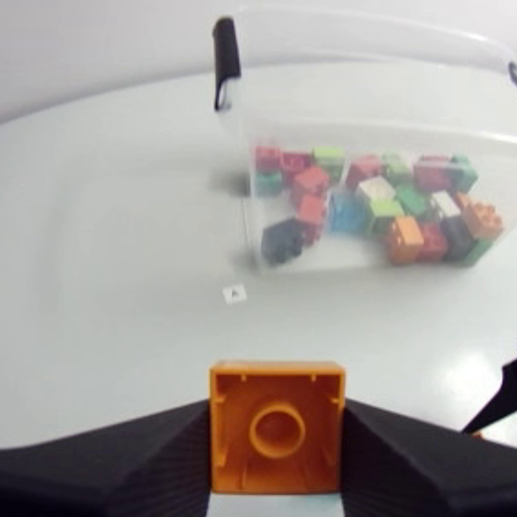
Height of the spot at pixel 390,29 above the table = 16.6 centimetres
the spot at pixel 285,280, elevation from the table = 0.0 centimetres
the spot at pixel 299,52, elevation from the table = 13.6 centimetres
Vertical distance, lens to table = 29.6 centimetres
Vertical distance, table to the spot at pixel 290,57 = 13.2 centimetres
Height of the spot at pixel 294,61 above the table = 12.7 centimetres
